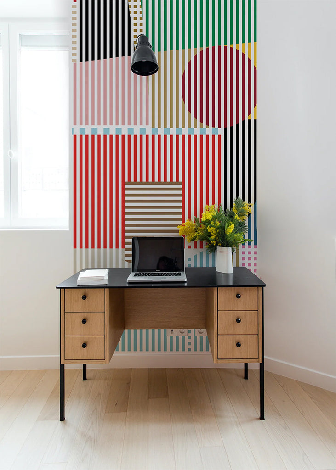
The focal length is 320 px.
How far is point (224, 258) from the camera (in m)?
2.121
